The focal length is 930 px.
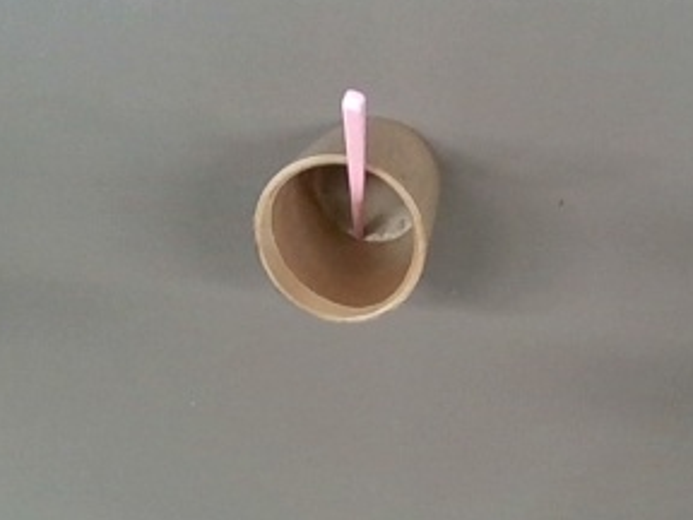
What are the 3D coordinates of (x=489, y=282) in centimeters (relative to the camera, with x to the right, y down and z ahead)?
(8.7, 1.4, 56.0)

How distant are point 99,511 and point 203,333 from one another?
0.155m

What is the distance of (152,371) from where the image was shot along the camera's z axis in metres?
0.612

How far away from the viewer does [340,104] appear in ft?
1.780

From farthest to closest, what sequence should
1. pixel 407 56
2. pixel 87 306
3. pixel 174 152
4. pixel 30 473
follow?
pixel 30 473 > pixel 87 306 > pixel 174 152 > pixel 407 56

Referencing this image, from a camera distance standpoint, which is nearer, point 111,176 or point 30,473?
point 111,176

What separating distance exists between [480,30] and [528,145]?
7.1cm

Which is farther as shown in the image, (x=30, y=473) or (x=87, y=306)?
(x=30, y=473)

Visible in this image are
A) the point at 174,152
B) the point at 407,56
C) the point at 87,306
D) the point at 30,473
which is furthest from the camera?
the point at 30,473

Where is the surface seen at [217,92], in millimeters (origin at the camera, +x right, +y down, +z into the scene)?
(-74, -97, 552)

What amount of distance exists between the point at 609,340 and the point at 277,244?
0.756ft

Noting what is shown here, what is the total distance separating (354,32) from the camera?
0.529 metres

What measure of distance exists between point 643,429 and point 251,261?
0.267 meters

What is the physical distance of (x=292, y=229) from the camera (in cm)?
47.6

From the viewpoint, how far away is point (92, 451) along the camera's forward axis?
0.636 metres

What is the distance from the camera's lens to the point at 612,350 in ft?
1.840

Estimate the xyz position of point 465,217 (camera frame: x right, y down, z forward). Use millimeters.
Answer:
(71, -25, 551)

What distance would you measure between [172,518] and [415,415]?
0.185m

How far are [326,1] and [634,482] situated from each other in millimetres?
354

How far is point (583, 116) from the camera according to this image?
0.523 m

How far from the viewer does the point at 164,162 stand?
57.0 cm

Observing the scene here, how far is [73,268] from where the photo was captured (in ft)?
1.966

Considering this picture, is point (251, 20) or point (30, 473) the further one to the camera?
point (30, 473)
